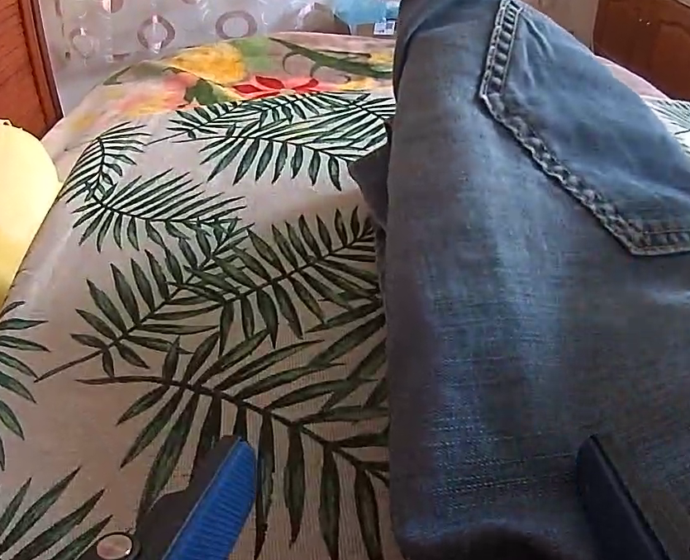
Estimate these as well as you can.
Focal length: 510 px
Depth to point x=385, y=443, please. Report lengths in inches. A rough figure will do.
6in
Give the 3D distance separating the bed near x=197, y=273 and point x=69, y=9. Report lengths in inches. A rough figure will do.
78in
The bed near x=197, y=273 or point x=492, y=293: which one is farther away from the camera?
The bed near x=197, y=273
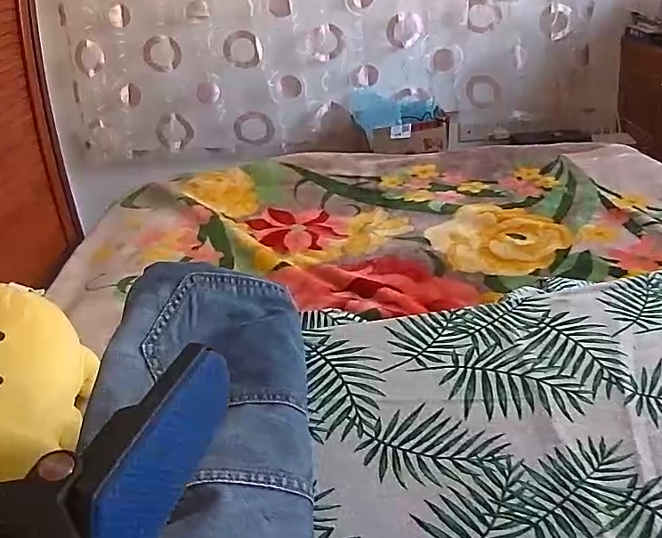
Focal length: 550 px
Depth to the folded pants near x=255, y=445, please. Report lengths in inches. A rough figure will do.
13in
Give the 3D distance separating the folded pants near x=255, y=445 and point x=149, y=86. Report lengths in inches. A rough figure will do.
75in
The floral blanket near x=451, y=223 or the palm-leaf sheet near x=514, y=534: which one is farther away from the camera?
The floral blanket
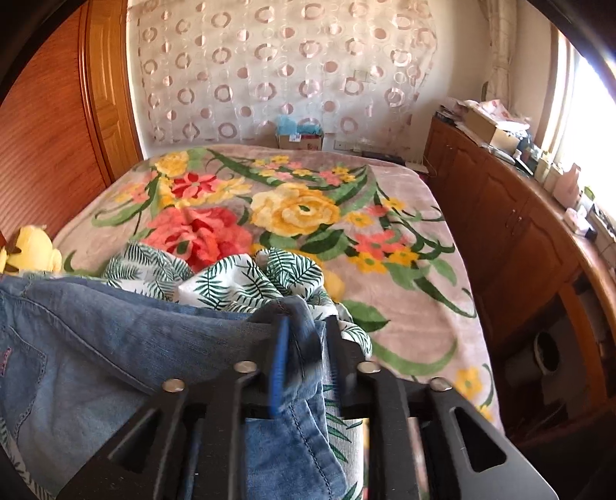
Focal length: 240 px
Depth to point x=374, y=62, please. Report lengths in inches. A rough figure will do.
45in
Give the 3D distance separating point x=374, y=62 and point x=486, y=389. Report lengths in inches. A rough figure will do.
70in
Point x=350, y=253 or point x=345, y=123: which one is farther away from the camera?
Point x=345, y=123
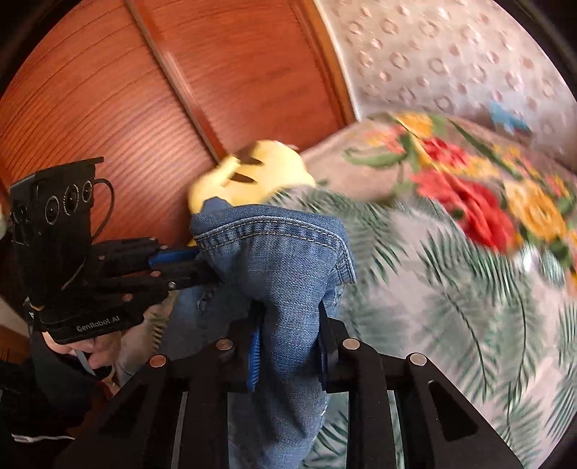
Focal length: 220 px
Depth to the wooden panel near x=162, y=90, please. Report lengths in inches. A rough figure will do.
19in
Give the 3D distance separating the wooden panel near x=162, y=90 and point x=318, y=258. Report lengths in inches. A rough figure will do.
29in
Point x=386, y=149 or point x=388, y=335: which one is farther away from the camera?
Point x=386, y=149
